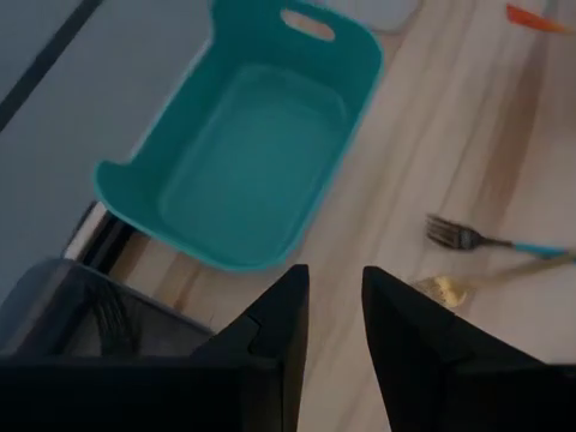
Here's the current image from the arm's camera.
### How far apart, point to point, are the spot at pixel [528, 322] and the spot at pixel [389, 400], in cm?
About 27.0 centimeters

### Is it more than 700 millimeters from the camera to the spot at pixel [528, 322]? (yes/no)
No

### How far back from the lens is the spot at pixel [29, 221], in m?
About 1.229 meters

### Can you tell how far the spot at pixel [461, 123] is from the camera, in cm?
About 34.4 centimeters

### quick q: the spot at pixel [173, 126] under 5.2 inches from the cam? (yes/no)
No

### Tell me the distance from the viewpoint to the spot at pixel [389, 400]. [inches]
About 3.3 inches

